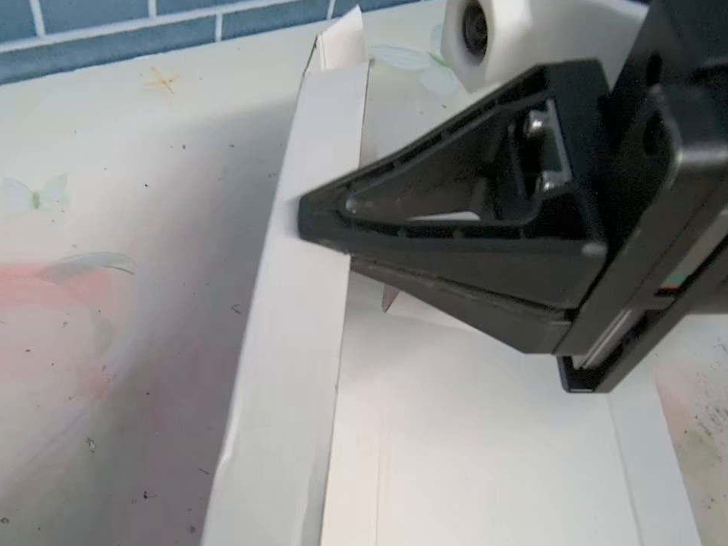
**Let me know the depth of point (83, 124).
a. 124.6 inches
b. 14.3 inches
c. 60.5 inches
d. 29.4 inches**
b.

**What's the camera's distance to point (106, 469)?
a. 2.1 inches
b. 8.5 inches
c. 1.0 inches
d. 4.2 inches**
b.

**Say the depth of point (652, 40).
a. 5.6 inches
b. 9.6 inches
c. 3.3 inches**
a.

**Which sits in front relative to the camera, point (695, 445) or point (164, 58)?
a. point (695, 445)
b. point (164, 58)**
a.

